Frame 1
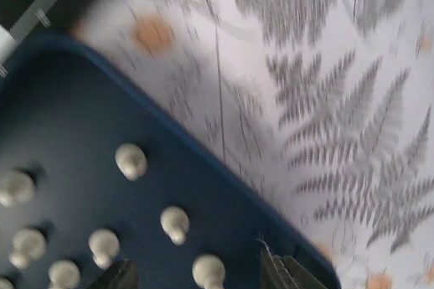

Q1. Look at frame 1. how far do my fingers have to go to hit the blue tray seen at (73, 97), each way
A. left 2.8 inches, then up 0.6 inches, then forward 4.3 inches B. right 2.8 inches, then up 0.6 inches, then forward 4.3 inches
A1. A

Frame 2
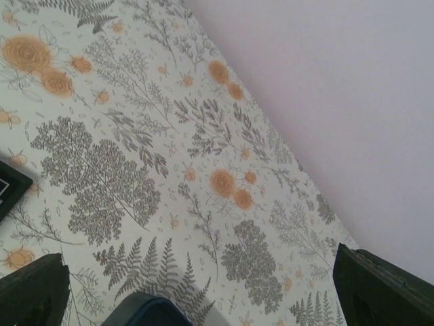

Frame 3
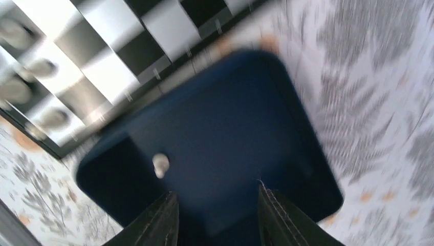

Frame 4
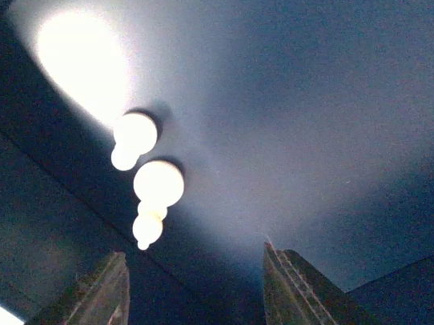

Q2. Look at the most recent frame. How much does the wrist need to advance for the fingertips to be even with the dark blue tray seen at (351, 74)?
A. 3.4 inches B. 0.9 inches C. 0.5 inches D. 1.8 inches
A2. D

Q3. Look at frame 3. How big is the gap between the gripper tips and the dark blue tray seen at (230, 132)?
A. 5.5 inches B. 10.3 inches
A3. A

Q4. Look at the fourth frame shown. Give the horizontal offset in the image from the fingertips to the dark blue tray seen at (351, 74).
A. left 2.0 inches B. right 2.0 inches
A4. B

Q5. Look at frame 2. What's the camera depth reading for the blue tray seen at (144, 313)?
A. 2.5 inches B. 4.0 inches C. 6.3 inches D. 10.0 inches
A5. D

